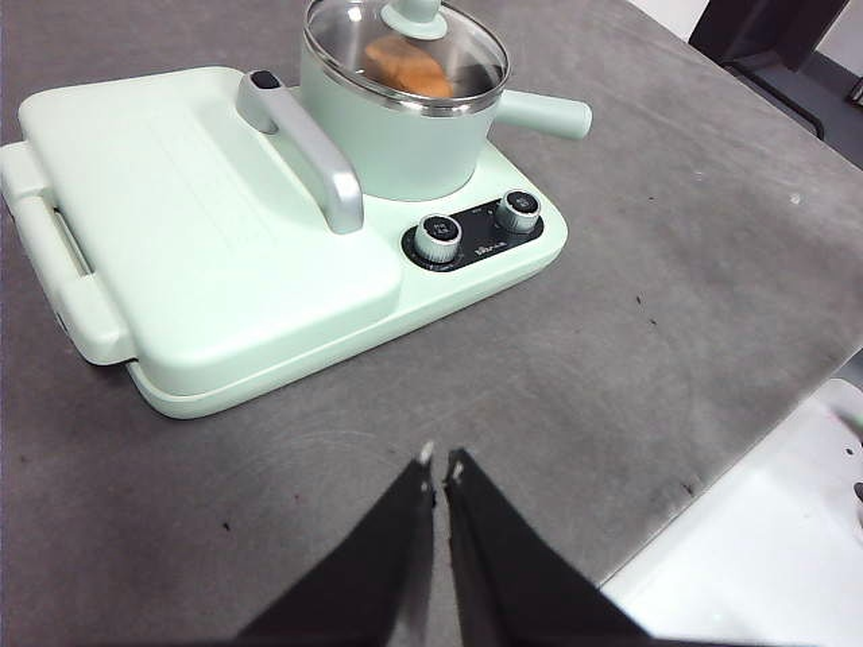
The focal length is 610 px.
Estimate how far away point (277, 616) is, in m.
0.07
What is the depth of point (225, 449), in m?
0.39
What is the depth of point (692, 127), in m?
0.79
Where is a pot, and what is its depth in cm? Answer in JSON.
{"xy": [402, 77], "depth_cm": 44.8}
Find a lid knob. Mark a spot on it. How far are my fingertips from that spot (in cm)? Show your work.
Where the fingertips would meet: pixel (446, 470), depth ≈ 12.3 cm
Lid knob: pixel (426, 23), depth ≈ 43.7 cm
Forward = object depth - fingertip depth = 43.7 - 12.3 = 31.4 cm
Right of the fingertips ≈ -1.2 cm
Down from the fingertips ≈ -24.3 cm
Straight-line distance = √(forward² + right² + down²) = √(31.4² + (-1.2)² + (-24.3)²) = 39.7 cm
